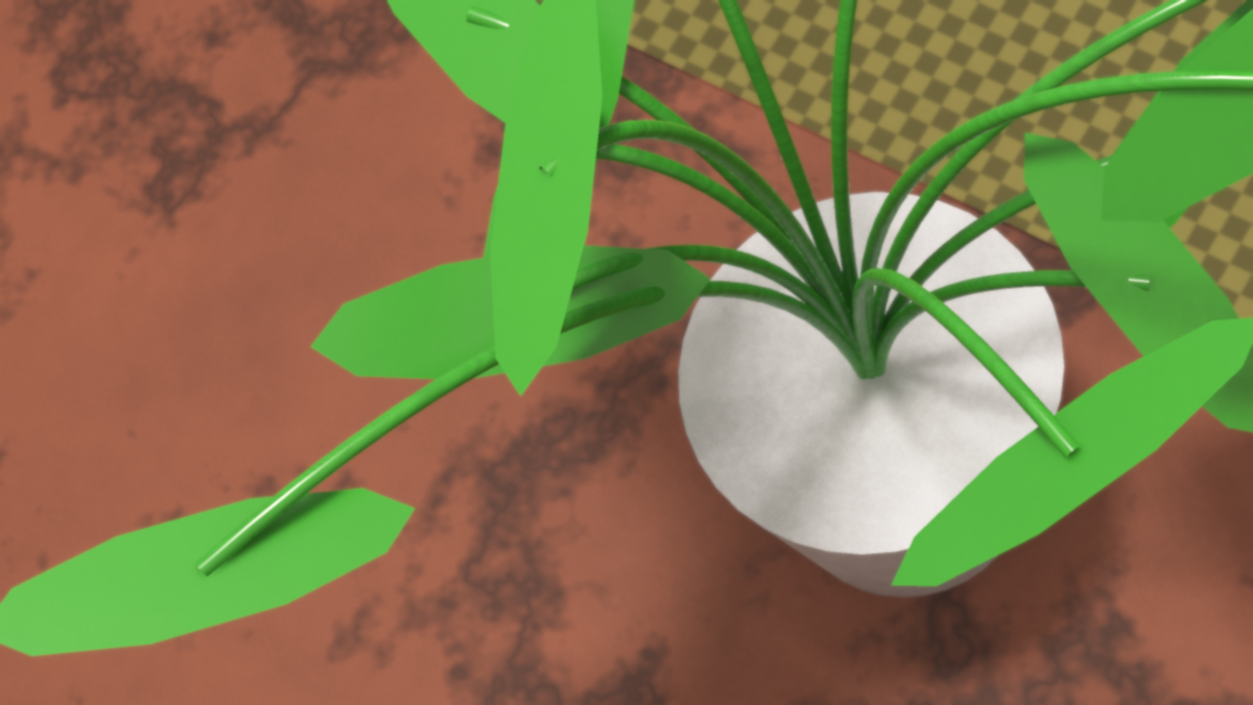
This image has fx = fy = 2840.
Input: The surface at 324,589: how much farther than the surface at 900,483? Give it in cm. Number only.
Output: 12.5
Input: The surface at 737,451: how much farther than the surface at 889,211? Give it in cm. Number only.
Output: 10.7
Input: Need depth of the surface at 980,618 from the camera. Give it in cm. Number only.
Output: 83.5
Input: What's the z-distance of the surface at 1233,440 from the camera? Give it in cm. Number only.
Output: 83.9
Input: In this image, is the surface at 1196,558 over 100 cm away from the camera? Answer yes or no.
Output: no
